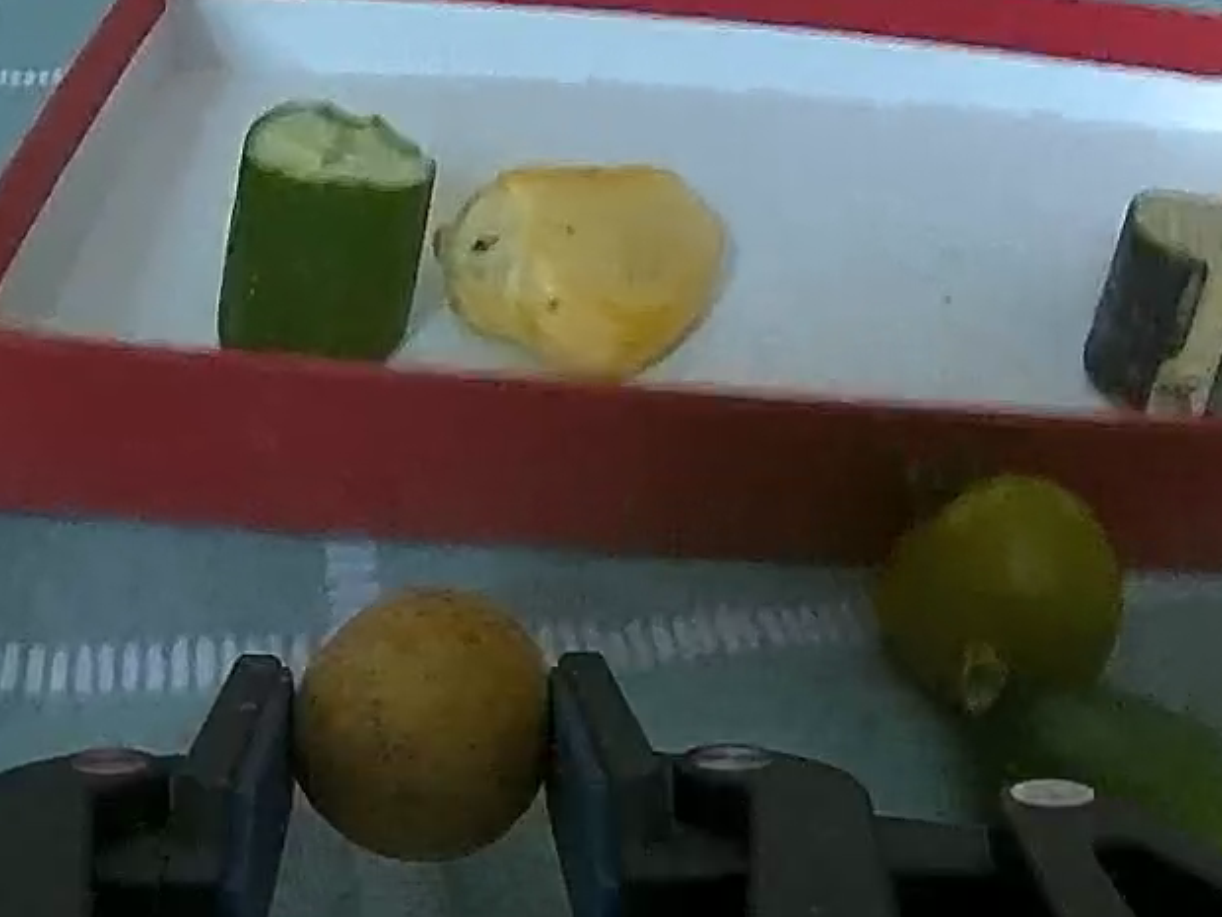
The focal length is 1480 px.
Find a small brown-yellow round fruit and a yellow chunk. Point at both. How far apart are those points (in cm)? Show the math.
Small brown-yellow round fruit: at (420, 716), depth ≈ 13.3 cm
Yellow chunk: at (592, 267), depth ≈ 25.0 cm
Gap in the image plane ≈ 5.5 cm
Depth gap = 25.0 - 13.3 = 11.7 cm
Total distance = sqrt(gap in the image plane^2 + depth gap^2) = sqrt(5.5^2 + 11.7^2) = 12.9 cm
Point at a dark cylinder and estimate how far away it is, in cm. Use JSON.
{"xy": [1183, 304], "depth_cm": 24.7}
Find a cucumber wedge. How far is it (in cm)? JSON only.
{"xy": [1142, 764], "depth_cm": 15.4}
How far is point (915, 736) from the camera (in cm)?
19.4
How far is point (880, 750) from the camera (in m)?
0.19
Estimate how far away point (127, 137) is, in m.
0.32
